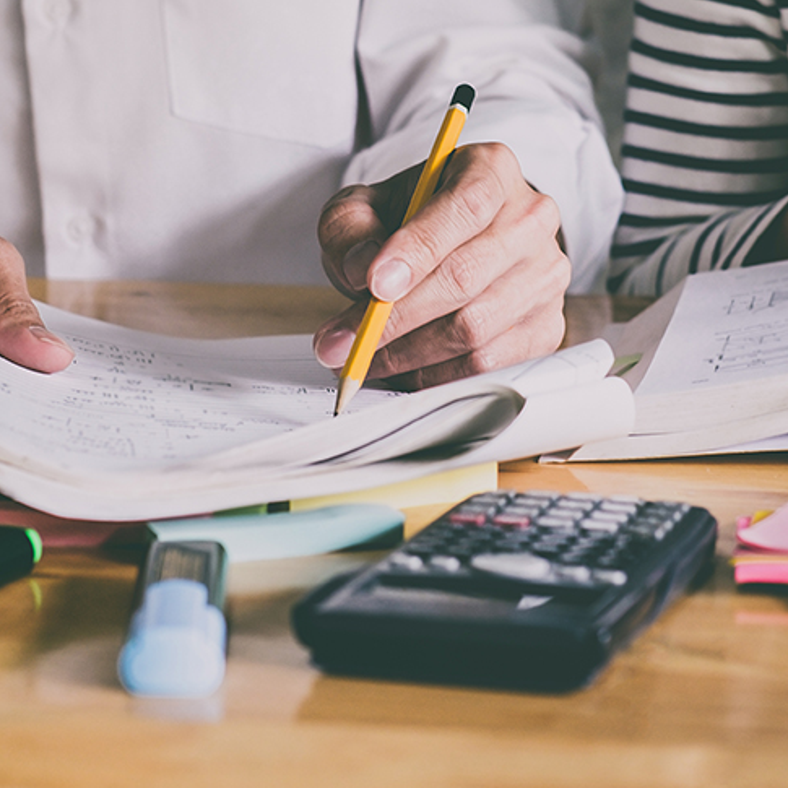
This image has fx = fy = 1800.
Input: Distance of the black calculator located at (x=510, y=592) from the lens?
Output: 56.5 cm, roughly.
